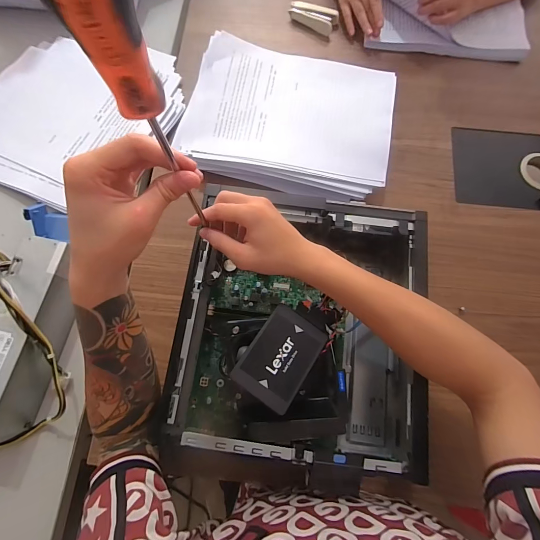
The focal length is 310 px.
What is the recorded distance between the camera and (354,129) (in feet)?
1.591

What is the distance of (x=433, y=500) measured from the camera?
394 mm

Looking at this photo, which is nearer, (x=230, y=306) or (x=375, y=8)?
(x=230, y=306)

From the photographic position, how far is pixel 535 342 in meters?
0.468

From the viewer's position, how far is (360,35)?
59.8 centimetres

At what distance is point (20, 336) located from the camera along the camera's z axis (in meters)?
0.368

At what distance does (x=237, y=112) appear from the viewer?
49.3 centimetres

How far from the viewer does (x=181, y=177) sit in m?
0.238

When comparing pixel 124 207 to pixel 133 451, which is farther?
pixel 133 451

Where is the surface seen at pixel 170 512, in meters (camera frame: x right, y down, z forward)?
(-0.103, 0.251, 0.320)

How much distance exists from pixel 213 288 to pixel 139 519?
269 mm

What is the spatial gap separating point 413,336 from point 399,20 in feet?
2.060

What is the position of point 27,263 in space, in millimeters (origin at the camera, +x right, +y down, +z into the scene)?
(-322, -9, 411)

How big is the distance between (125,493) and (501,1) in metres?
1.000

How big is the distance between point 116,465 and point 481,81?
2.727 feet

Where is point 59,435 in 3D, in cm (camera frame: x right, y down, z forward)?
(-28.3, 22.2, 41.5)

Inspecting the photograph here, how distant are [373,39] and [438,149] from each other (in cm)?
25.2

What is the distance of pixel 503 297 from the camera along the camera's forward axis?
1.576ft

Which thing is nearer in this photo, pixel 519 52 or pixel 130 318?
pixel 130 318

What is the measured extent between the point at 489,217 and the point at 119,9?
0.572 metres

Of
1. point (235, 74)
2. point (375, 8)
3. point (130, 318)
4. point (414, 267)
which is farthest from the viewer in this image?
point (375, 8)

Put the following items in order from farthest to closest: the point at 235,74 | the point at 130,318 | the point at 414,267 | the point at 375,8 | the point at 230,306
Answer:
1. the point at 375,8
2. the point at 235,74
3. the point at 230,306
4. the point at 414,267
5. the point at 130,318

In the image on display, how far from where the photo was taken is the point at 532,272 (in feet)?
1.599
